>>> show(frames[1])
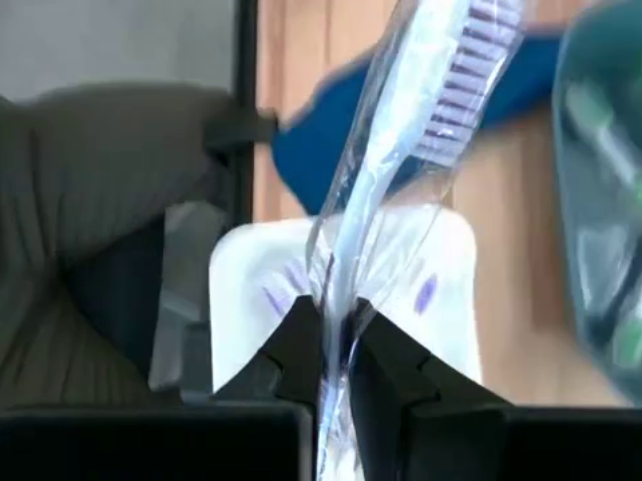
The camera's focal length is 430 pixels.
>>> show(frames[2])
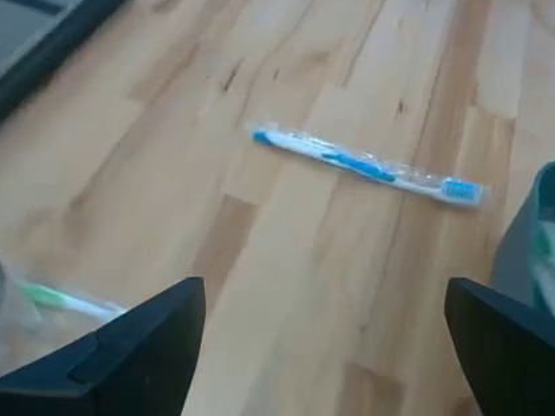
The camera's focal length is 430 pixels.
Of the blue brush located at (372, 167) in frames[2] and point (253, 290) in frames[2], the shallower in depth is point (253, 290) in frames[2].
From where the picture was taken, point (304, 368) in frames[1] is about 69 mm away.
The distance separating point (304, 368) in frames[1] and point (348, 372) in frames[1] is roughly 25 mm.
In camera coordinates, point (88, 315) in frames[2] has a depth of 282 mm.
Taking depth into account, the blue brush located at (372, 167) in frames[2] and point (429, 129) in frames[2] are 76 mm apart.
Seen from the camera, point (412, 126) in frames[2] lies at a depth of 379 mm.
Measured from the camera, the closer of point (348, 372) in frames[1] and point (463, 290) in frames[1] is point (348, 372) in frames[1].
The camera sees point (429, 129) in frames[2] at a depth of 377 mm.
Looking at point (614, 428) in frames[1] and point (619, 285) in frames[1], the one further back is point (619, 285) in frames[1].
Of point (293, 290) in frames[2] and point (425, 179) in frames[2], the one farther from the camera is point (425, 179) in frames[2].
